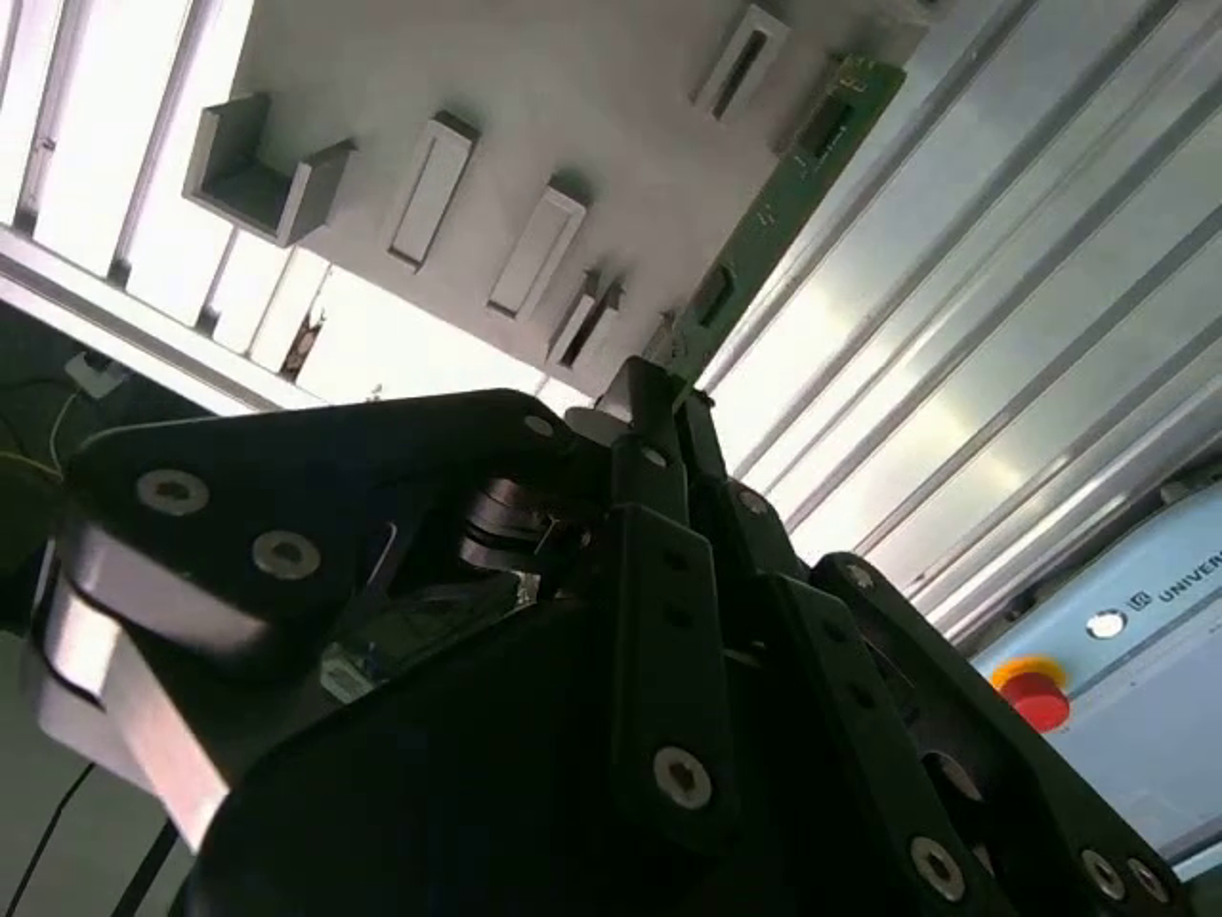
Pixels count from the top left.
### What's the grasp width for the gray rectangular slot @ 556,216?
That'd be about 0.018 meters.

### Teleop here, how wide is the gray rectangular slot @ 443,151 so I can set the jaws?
That'd be about 0.018 meters.

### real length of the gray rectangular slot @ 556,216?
Best guess, 0.052 meters.

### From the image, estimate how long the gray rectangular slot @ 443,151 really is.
0.056 meters or so.

